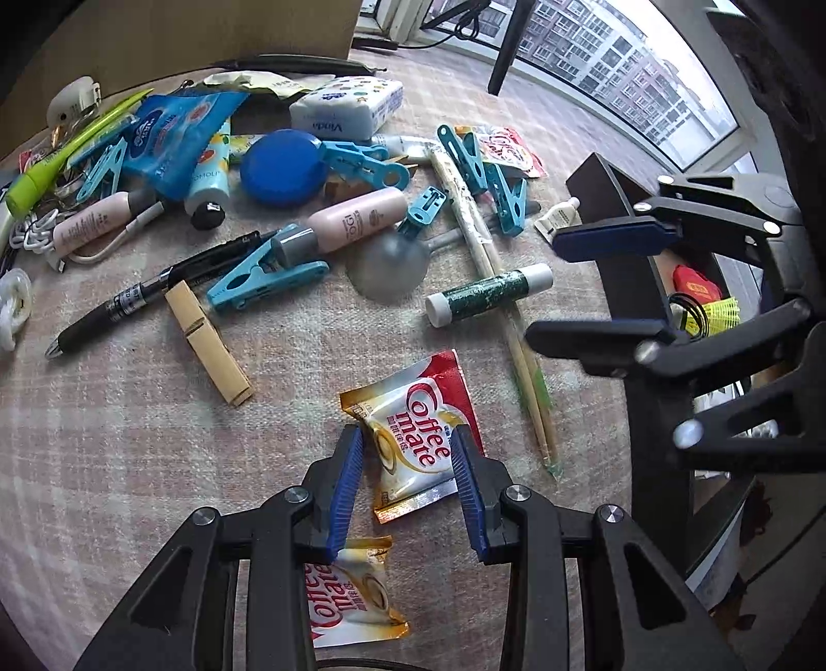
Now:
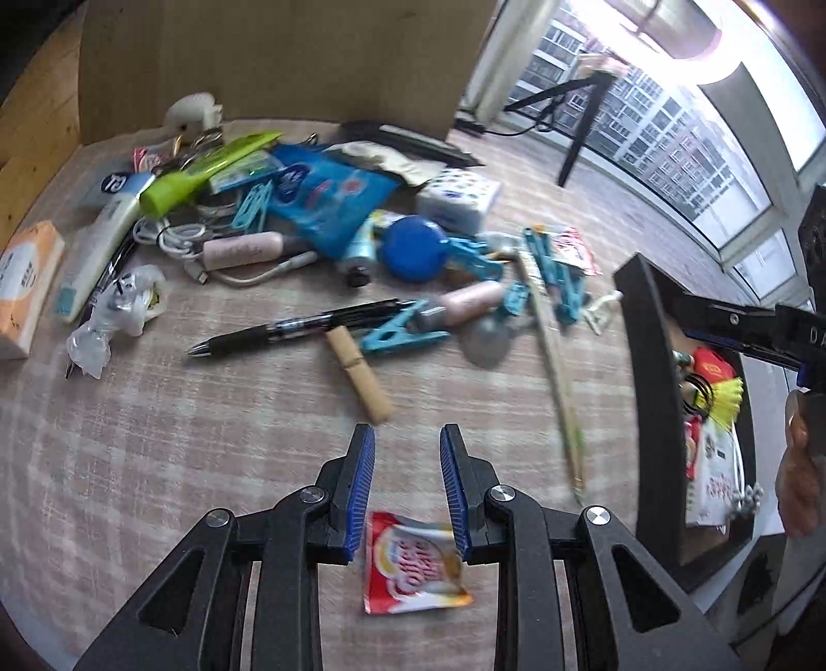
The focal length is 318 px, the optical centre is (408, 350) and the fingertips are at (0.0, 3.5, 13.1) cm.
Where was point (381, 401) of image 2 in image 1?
[228, 373]
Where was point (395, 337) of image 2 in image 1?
[249, 280]
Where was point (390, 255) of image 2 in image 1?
[251, 182]
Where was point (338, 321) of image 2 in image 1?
[181, 276]
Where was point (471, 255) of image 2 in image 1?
[357, 158]
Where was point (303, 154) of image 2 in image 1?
[164, 100]
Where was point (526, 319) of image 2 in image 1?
[448, 233]
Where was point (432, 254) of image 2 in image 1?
[306, 168]
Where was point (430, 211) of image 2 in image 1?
[309, 123]
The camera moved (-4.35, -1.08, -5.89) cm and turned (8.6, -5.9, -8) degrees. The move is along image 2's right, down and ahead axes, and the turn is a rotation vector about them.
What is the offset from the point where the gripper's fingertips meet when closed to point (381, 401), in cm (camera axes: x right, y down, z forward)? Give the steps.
Same point in image 1: (228, 373)
Lens distortion: too large to triangulate
Estimated depth ≈ 17.1 cm
Right of the camera = (x − centre x) × depth / focal length = (381 − 408) × 17.1 / 318 = -1.5 cm
Down from the camera = (y − centre y) × depth / focal length = (401 − 350) × 17.1 / 318 = 2.7 cm
From the fingertips = (right, down, depth) − fingertips = (-1.5, 2.7, 17.1) − (0.0, 3.5, 13.1) = (-1.5, -0.8, 4.0) cm
Between the fingers? no
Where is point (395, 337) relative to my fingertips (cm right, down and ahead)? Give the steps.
Same point in image 1: (249, 280)
Lens distortion: too large to triangulate
Estimated depth ≈ 18.9 cm
Right of the camera = (x − centre x) × depth / focal length = (395 − 408) × 18.9 / 318 = -0.8 cm
Down from the camera = (y − centre y) × depth / focal length = (337 − 350) × 18.9 / 318 = -0.8 cm
From the fingertips = (right, down, depth) − fingertips = (-0.8, -0.8, 18.9) − (0.0, 3.5, 13.1) = (-0.8, -4.3, 5.8) cm
Between the fingers? no
